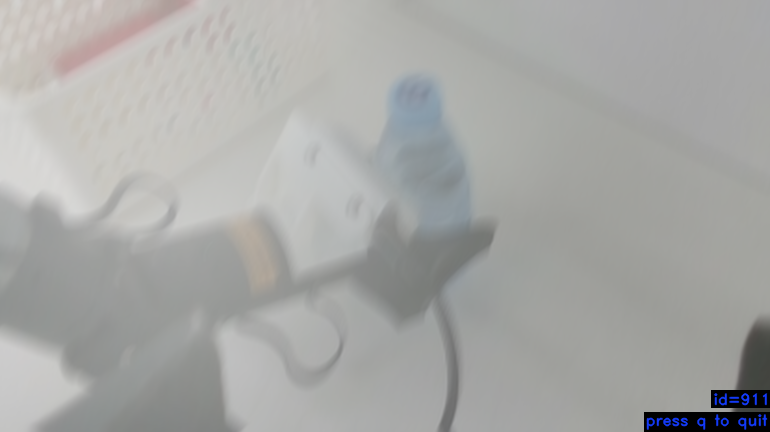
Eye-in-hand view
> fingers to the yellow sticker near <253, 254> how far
My estimate: 346 millimeters.
